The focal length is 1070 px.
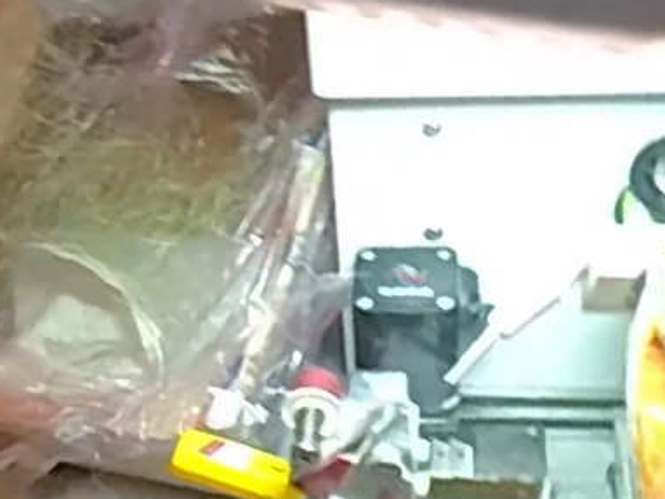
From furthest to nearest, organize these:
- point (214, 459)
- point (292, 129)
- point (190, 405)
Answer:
1. point (292, 129)
2. point (190, 405)
3. point (214, 459)

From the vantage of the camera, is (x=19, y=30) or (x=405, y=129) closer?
(x=405, y=129)

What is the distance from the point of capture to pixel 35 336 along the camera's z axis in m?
0.482

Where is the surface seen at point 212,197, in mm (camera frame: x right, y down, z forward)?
(-55, -24, 492)

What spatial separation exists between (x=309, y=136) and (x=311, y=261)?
60mm

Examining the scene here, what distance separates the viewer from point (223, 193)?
48.7 cm

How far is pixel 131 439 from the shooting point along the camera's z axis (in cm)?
42.0

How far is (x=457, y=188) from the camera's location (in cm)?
44.3

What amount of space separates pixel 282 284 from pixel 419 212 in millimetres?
65

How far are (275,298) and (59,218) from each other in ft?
0.494

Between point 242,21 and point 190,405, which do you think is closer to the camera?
point 190,405

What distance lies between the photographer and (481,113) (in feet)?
1.371

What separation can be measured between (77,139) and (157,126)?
0.051 meters

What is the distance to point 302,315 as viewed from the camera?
442 mm

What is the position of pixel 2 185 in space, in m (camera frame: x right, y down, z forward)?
(-0.159, -0.031, 0.511)

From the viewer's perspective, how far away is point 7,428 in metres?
0.448

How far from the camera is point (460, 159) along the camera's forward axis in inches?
17.02

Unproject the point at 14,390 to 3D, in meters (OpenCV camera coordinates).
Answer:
(-0.134, 0.059, 0.446)

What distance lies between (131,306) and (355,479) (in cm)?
15.8

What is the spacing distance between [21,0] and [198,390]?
0.244 meters

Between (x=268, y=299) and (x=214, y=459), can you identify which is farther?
(x=268, y=299)

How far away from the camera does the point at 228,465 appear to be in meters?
0.344

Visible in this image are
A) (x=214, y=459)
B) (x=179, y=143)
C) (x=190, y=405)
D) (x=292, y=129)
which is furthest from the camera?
(x=179, y=143)
